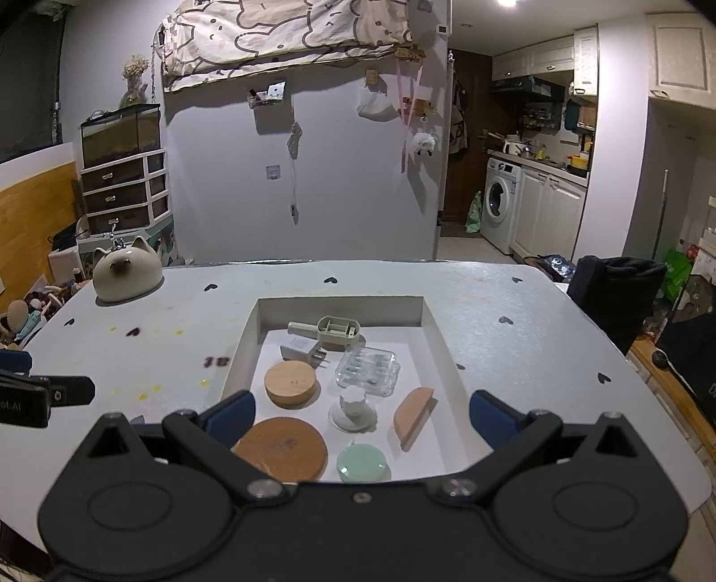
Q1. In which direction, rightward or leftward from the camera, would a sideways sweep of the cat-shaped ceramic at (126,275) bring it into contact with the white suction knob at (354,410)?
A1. Rightward

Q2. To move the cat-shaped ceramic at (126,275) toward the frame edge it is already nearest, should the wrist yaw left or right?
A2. Right

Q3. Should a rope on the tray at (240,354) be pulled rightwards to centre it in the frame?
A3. Yes

